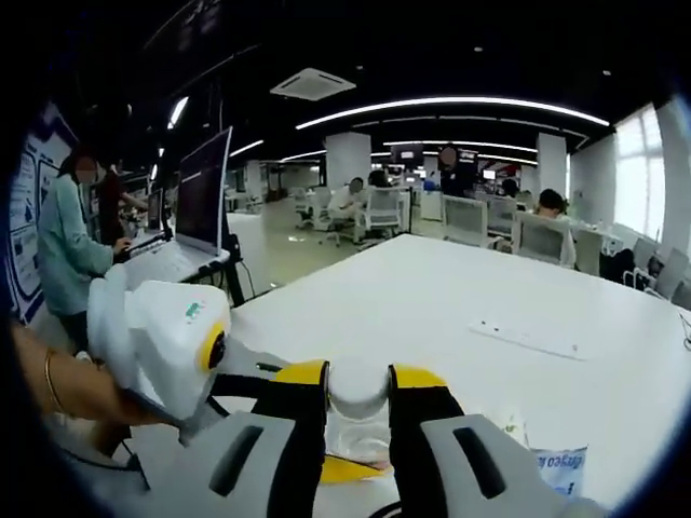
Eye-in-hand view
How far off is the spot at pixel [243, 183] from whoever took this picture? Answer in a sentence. The camera sees the spot at pixel [243, 183] at a depth of 497 cm.
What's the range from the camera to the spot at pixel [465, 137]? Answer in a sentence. Along the camera's viewing axis, the spot at pixel [465, 137] is 466 cm out.
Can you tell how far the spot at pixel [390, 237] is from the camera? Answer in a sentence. Along the camera's viewing axis, the spot at pixel [390, 237] is 337 cm out.
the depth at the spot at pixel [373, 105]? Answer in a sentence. The photo places the spot at pixel [373, 105] at a depth of 359 cm.
